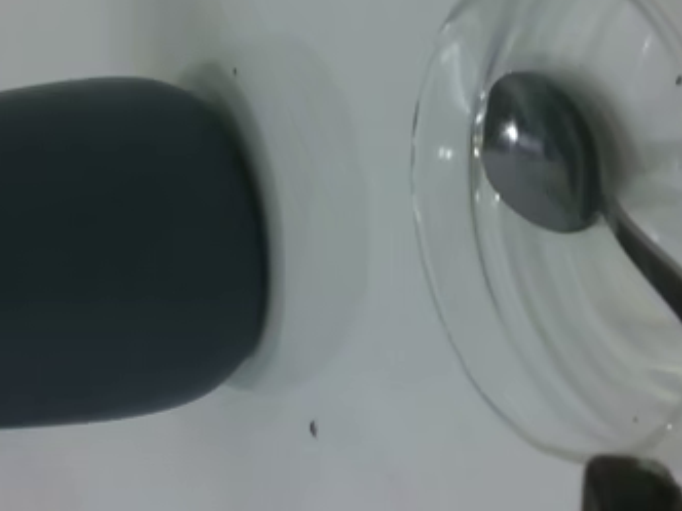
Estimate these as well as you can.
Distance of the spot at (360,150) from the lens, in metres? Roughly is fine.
Its depth is about 0.27 metres.

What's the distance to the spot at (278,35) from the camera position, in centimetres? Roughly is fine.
30 centimetres, roughly.

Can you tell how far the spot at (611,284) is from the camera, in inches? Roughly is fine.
Depth: 8 inches.

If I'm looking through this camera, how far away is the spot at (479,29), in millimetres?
Around 225 millimetres.

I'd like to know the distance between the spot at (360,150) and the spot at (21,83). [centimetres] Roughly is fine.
That's roughly 29 centimetres.

